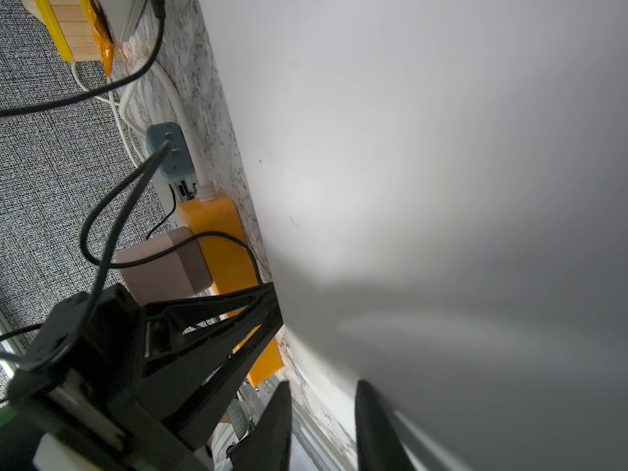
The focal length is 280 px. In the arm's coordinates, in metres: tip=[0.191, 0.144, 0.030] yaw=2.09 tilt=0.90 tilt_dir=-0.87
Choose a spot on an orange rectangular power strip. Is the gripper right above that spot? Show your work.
Orange rectangular power strip: pixel (215, 214)
Going straight down, the gripper lands at: (357, 374)
Gap right in the image: about -0.143 m
Gap up in the image: about -0.001 m
Image right, in the arm's axes = (cos(yaw), sin(yaw)) = (cos(2.09), sin(2.09)) = (-0.496, 0.868)
Image up, in the arm's axes = (-sin(yaw), cos(yaw)) = (-0.868, -0.496)
Move = gap right * image right + gap up * image up = -0.143 * (-0.496, 0.868) + (-0.001) * (-0.868, -0.496) = (0.072, -0.124) m
Target = tip + move = (0.191, 0.144) + (0.072, -0.124) = (0.263, 0.020) m
Distance to move = sqrt(0.072^2 + (-0.124)^2) = 0.143 m
Lined up (within 0.02 m)? 0.143 >= 0.02, so no
